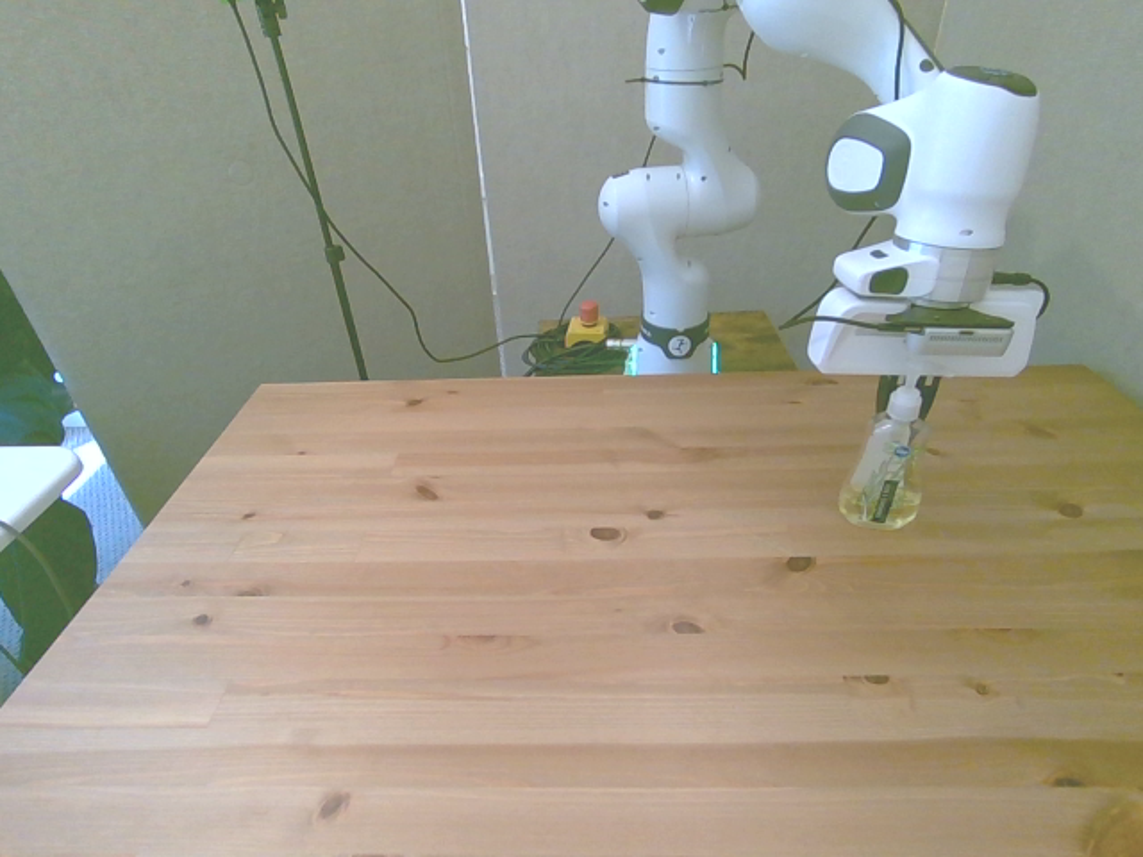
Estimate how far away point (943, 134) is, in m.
0.560
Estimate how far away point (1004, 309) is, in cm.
62.8
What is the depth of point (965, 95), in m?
0.546
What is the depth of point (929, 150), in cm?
57.3
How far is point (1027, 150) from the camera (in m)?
0.551
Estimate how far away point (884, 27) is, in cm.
70.8
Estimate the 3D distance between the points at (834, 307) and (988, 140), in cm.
16.6
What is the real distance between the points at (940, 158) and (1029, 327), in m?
0.185
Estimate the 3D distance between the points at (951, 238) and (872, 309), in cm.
8.1
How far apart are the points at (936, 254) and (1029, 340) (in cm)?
13.9
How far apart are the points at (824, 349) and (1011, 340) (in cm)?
17.0
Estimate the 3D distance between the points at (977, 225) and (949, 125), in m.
0.082
